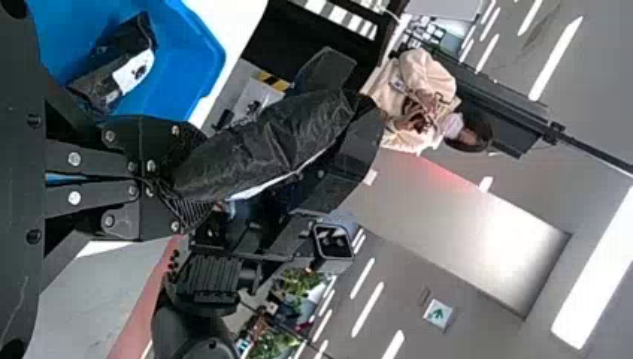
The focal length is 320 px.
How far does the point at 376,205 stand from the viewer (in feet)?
8.215

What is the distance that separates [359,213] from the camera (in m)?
2.526

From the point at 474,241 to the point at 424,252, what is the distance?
36.2 cm

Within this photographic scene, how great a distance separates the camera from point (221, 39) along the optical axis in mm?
599

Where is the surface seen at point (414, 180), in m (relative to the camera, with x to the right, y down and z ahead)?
(0.743, 0.015, 2.468)

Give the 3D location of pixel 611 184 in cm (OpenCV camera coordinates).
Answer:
(267.9, 5.9, 291.2)

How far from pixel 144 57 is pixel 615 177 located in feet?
12.676

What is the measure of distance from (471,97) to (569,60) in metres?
3.673

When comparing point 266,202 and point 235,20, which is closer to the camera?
point 266,202

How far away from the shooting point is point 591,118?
343.3 centimetres

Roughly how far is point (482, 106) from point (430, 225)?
1.014 m

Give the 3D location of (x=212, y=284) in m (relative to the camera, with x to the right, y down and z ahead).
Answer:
(-0.112, 0.114, 0.345)

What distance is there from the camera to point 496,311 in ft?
11.500

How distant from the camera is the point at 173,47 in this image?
488 millimetres

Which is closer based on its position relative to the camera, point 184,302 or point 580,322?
point 184,302

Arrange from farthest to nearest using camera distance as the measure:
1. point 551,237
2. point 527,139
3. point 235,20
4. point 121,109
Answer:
point 551,237, point 527,139, point 235,20, point 121,109

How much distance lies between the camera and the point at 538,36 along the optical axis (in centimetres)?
525.7

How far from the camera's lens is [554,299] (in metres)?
2.107

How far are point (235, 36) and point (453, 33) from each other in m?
11.209

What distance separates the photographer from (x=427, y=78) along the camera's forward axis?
1.585 m

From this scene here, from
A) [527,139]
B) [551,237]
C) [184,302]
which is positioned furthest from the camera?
[551,237]

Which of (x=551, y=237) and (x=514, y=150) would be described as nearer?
(x=514, y=150)

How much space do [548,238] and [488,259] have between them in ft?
1.406
